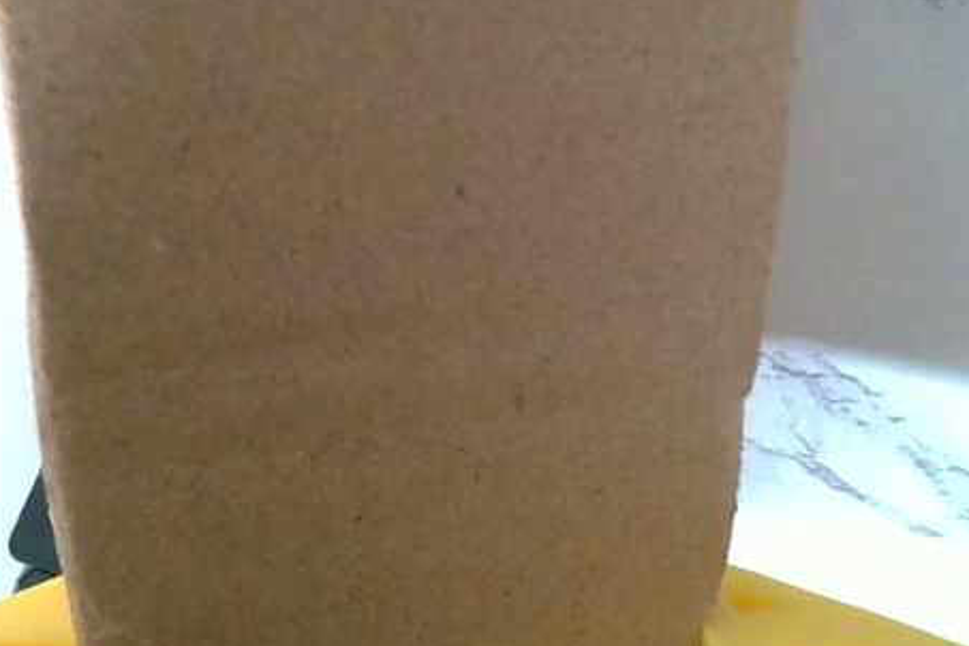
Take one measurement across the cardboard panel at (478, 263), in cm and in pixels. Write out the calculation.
Physical span ≈ 5.0 cm
Opposite edges: (31, 263), (768, 263)
Apparent span = 768 - 31 = 737 px
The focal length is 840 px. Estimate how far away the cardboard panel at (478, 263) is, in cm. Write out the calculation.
Depth = focal length · physical span / apparent span = 840 · 5.0 / 737 = 5.7 cm
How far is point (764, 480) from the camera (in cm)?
19.3
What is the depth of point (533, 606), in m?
0.064
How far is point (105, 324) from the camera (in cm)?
5.4
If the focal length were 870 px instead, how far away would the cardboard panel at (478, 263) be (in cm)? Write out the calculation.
Depth = focal length · physical span / apparent span = 870 · 5.0 / 737 = 5.9 cm
